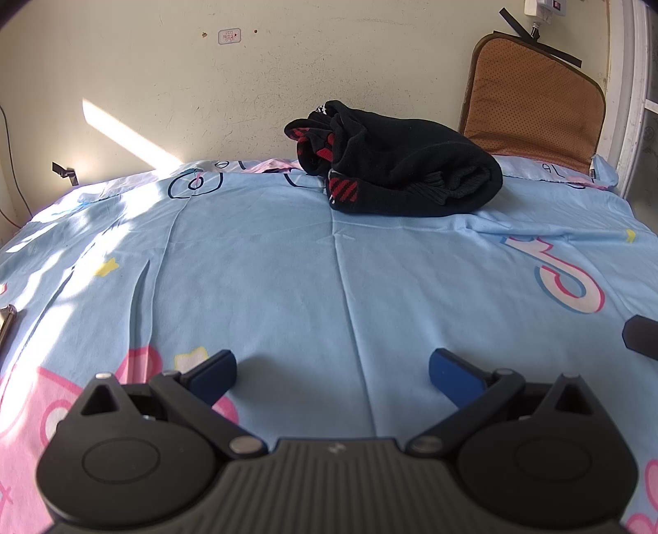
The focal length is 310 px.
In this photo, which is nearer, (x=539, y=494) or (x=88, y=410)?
(x=539, y=494)

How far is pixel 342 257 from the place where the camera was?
22.2cm

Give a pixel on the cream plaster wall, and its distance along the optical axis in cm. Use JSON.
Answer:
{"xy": [206, 94], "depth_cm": 36.2}

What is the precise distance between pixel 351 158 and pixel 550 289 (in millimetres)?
202

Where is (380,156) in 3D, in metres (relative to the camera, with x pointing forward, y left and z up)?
(0.269, -0.042, 0.120)

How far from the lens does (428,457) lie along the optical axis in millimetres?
57

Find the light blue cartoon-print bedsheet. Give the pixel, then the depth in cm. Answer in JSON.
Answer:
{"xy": [287, 279], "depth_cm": 20.3}

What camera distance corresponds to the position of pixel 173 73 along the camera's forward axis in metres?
0.33

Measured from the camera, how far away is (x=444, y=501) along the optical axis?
4.3 centimetres

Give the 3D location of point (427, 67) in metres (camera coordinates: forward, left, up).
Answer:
(0.366, -0.138, 0.329)

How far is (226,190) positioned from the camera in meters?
0.33

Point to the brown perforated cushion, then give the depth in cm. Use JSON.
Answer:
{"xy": [534, 102], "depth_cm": 37.6}

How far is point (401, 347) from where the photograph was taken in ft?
0.52

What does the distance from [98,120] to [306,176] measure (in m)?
0.39

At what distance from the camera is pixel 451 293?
0.630 ft

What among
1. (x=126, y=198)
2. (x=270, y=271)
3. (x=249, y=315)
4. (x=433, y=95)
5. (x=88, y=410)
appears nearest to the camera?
(x=88, y=410)

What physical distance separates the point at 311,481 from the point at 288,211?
0.26 meters

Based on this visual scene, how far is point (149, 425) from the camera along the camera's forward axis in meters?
0.06

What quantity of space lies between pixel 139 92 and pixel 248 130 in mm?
201

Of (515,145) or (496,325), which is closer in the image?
(496,325)
